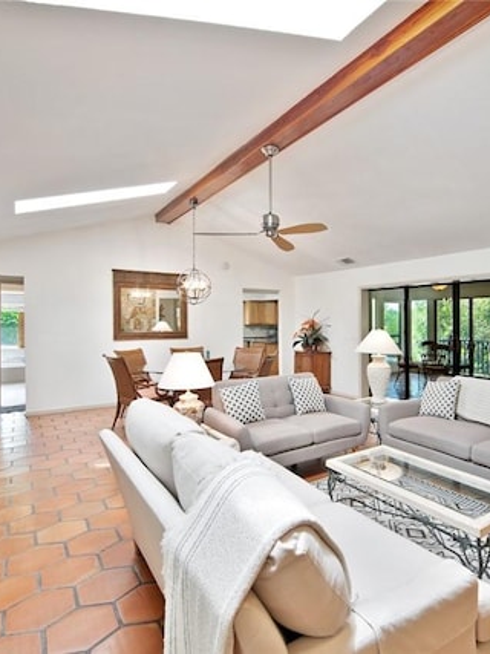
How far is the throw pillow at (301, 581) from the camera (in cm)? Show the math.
Opposite edges: (302, 526), (302, 636)
Actual size ≈ 29.2 cm
Size in the image = 636 − 526 = 110 px
Focal length ≈ 410 px
Depth = focal length × actual size ÷ size in the image = 410 × 29.2 ÷ 110 = 108.8 cm
